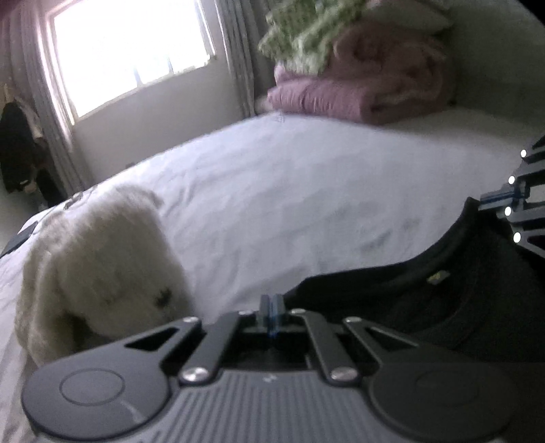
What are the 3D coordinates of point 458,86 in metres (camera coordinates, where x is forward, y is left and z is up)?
(0.587, -0.666, 0.542)

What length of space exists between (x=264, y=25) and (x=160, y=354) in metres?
2.286

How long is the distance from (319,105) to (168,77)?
154.1 centimetres

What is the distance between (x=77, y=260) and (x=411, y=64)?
0.865m

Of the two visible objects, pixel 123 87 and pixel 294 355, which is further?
pixel 123 87

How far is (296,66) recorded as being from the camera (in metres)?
0.662

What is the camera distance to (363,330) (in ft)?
0.282

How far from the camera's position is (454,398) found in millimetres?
42

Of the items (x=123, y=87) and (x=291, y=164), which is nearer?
(x=291, y=164)

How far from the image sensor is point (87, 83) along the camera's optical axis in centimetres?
142.3

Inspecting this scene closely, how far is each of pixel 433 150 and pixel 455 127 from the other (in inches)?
8.17

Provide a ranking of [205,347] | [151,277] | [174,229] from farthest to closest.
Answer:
1. [174,229]
2. [151,277]
3. [205,347]

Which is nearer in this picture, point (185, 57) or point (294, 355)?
point (294, 355)

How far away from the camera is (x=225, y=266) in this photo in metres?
0.258

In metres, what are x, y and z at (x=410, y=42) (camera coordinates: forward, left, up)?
(0.507, -0.426, 0.596)

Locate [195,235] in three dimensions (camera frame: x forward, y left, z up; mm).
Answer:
(326, 96, 6)

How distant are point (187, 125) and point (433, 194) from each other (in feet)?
6.353

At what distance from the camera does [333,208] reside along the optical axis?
0.972ft

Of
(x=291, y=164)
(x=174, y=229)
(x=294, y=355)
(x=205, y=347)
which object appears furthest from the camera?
(x=291, y=164)

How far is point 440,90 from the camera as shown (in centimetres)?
58.1

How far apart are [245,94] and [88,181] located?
143.1 centimetres

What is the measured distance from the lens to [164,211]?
0.427 m

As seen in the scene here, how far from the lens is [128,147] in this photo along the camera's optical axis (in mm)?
1719
